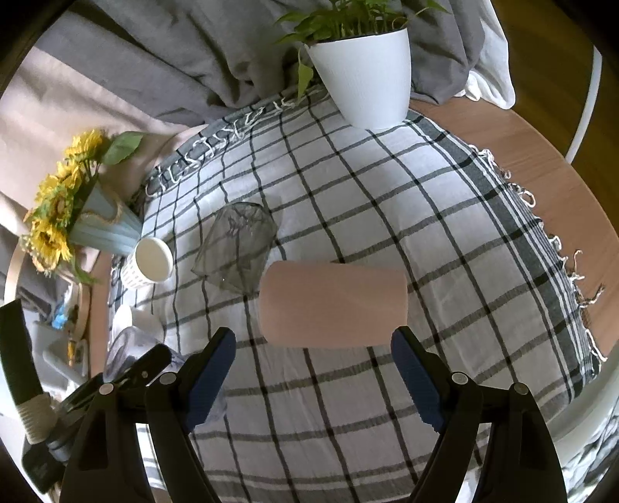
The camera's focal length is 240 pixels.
The longest visible dimension of the pink cup is 107 mm.
To fit around the pink cup, the fingers should spread 66 mm.
The pink cup appears at a camera distance of 163 mm.
